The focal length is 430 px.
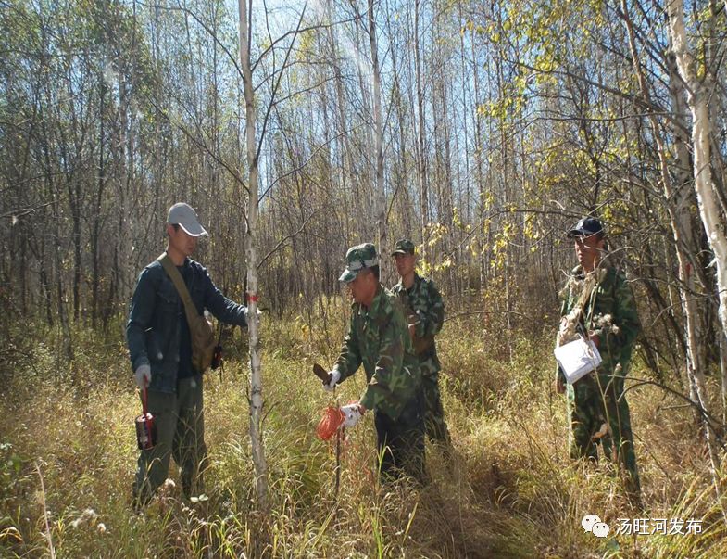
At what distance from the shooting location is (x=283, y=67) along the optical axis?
2127 mm

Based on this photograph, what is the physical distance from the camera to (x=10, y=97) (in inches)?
290

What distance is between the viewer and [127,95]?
7.09 metres

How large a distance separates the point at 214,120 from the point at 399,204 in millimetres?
5588

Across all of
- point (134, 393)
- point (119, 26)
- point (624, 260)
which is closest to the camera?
point (624, 260)

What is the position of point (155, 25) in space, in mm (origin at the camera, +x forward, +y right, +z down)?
(9102, -4459, -5431)

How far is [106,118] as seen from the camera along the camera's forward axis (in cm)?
780

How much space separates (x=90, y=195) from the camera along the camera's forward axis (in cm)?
934

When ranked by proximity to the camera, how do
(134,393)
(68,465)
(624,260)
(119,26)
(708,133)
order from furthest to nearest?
(119,26) > (134,393) > (68,465) > (624,260) > (708,133)

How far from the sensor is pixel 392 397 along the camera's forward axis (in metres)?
2.37

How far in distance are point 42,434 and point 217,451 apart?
155 centimetres

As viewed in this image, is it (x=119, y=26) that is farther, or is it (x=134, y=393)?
(x=119, y=26)

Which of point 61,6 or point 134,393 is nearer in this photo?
point 134,393

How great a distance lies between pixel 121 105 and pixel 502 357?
22.9 feet

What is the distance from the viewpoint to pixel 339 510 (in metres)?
2.29

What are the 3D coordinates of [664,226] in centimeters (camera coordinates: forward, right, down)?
(297, 210, -37)

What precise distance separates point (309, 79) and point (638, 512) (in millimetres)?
10177

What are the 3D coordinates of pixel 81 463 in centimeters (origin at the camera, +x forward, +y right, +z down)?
(302, -201, 130)

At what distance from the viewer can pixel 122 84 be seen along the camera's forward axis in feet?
21.5

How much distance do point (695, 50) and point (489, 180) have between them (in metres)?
4.78

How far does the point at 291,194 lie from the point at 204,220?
74.1 inches

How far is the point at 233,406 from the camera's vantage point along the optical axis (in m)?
3.85

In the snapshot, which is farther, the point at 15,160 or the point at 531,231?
the point at 15,160
